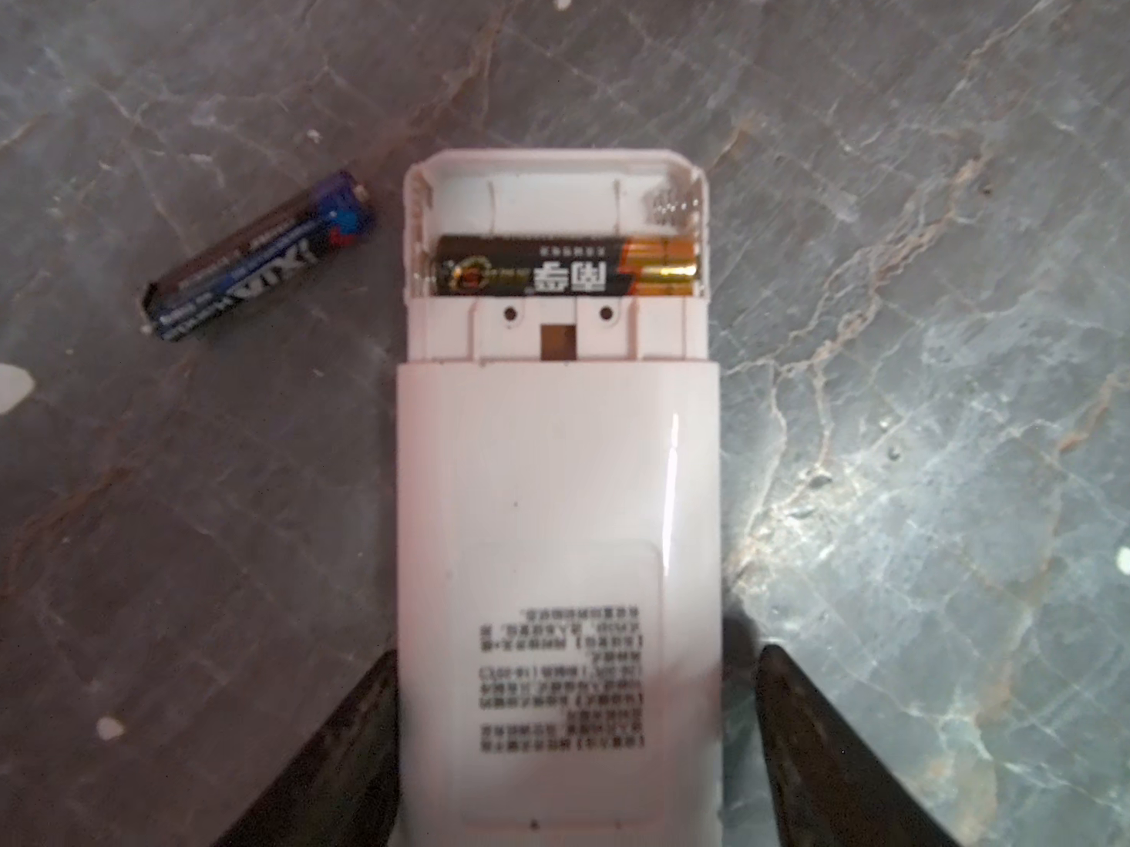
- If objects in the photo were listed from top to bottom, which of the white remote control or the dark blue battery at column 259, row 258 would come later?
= the white remote control
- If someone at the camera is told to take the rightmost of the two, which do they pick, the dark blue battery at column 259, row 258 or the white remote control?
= the white remote control
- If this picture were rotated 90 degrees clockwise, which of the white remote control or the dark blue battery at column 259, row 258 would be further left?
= the white remote control
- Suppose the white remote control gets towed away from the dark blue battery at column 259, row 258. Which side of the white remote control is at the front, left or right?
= right
